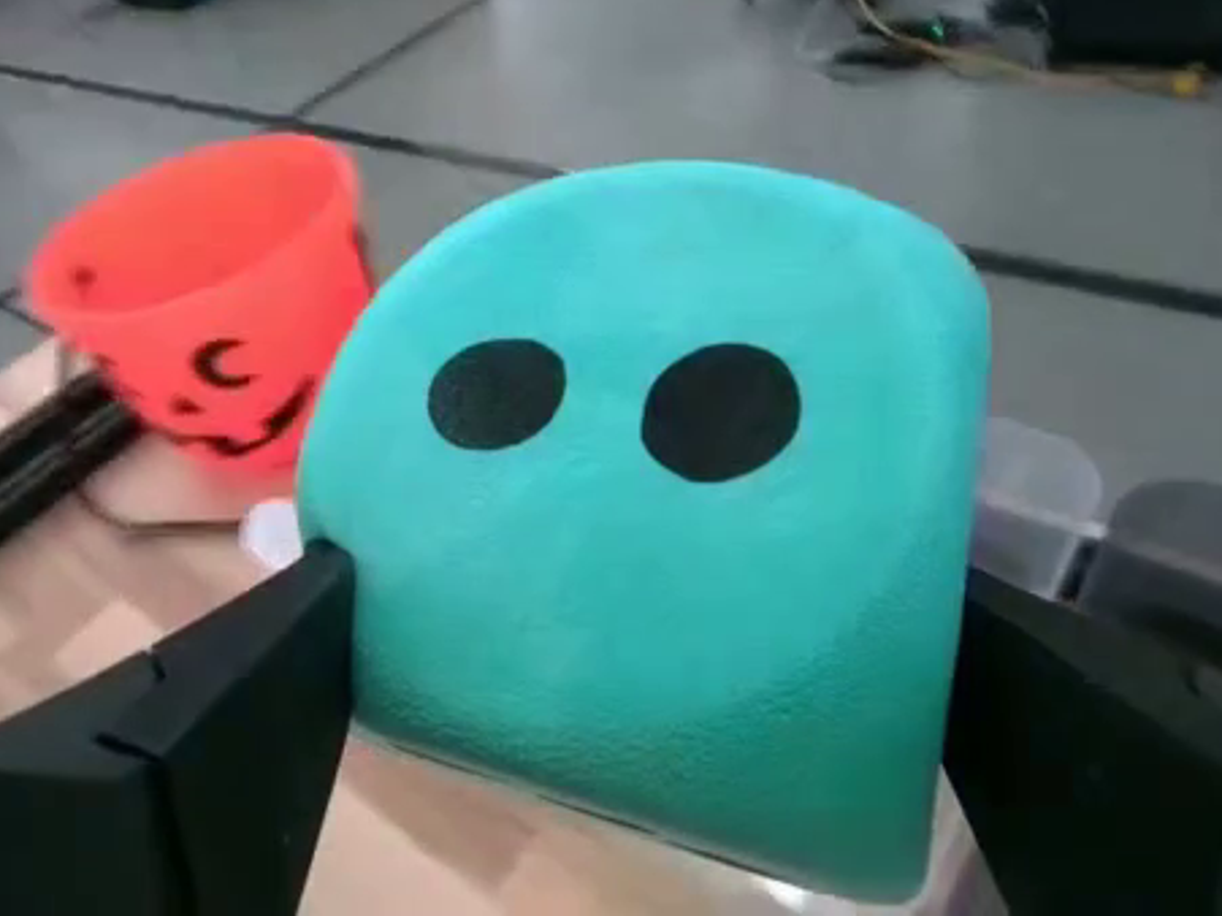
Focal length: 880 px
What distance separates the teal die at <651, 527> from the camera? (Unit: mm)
about 89 millimetres

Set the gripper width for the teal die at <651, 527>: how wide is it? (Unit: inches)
about 2.9 inches

